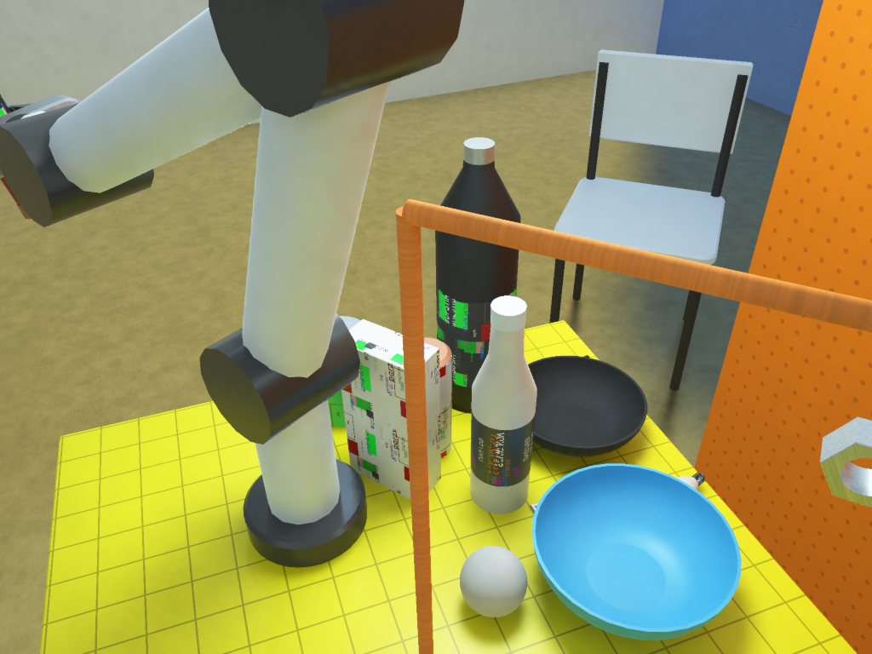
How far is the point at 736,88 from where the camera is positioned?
2007 mm

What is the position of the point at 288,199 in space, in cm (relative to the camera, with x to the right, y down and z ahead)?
(-8.8, -7.6, 43.3)

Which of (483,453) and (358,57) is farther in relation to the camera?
(483,453)

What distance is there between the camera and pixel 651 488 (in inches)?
27.53

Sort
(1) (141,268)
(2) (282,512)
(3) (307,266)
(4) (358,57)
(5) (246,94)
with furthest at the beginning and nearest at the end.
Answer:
(1) (141,268), (2) (282,512), (3) (307,266), (5) (246,94), (4) (358,57)

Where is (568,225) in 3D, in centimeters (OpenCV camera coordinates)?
(37.5, -28.9, 205.9)

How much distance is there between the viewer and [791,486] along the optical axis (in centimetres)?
109.8

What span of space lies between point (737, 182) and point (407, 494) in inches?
121.33

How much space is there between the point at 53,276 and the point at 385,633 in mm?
2601

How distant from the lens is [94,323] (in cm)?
250.3

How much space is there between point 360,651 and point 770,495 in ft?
2.626

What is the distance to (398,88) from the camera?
14.099 feet

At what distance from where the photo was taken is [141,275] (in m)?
2.755

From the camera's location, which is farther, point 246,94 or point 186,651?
point 186,651

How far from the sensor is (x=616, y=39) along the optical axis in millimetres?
4726

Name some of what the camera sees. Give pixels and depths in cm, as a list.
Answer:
- bottle [502, 414]: 64.7 cm

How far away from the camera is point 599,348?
2.344 m

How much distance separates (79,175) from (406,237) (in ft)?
1.412
